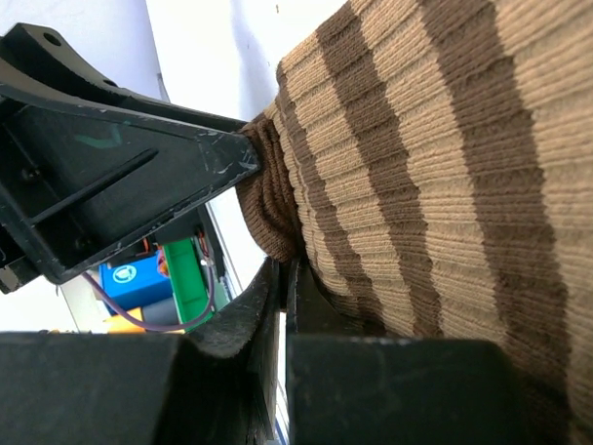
In the depth comparison of point x=293, y=279 and point x=243, y=20, the closer one is point x=293, y=279.
The camera sees point x=345, y=242 at a depth of ten centimetres.
The z-distance from the camera to point x=401, y=256 is eight centimetres.
The camera's distance to point x=463, y=330 comes out to seven centimetres.
The distance from the camera to point x=284, y=229 is fourteen centimetres.
